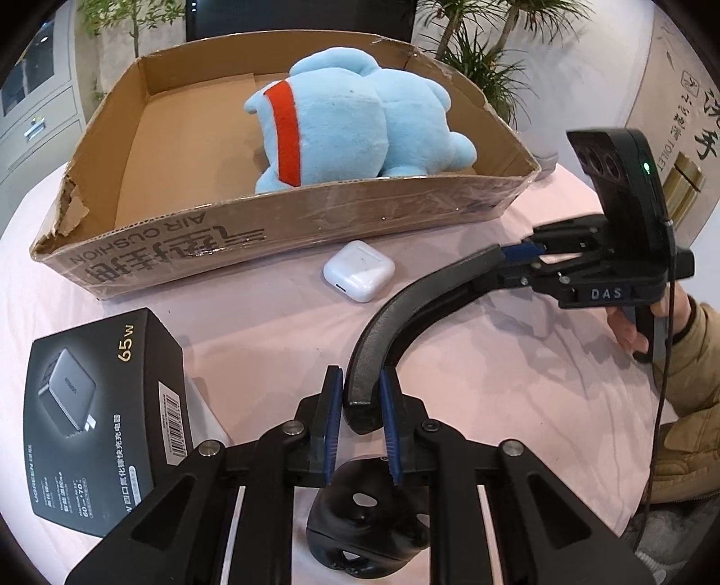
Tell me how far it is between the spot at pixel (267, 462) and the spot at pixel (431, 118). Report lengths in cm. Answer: Somewhere around 25.3 centimetres.
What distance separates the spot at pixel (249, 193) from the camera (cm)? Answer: Around 20.9 centimetres.
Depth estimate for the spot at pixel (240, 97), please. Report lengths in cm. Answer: Approximately 25.3 centimetres.
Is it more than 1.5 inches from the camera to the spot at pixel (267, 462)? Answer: yes
